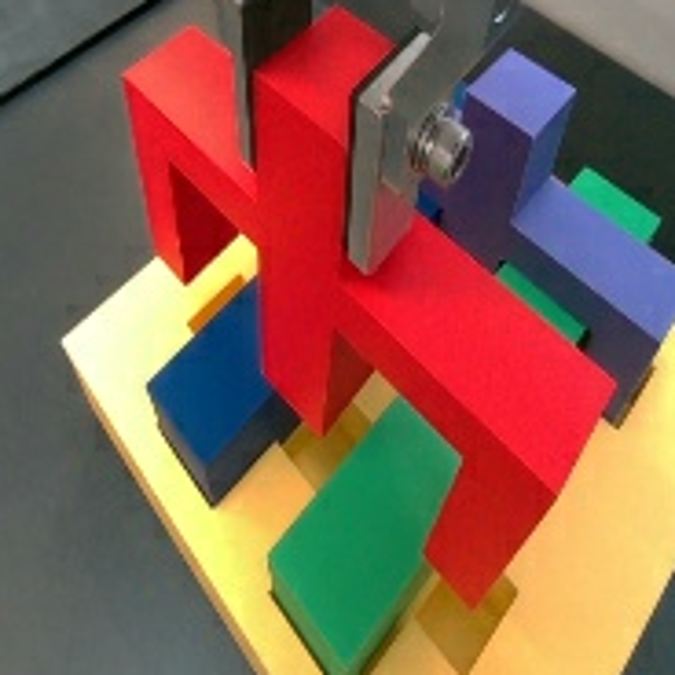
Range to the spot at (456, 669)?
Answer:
22.4 centimeters
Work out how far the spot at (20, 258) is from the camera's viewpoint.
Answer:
34.4 centimeters
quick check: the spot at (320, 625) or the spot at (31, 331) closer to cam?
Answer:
The spot at (320, 625)
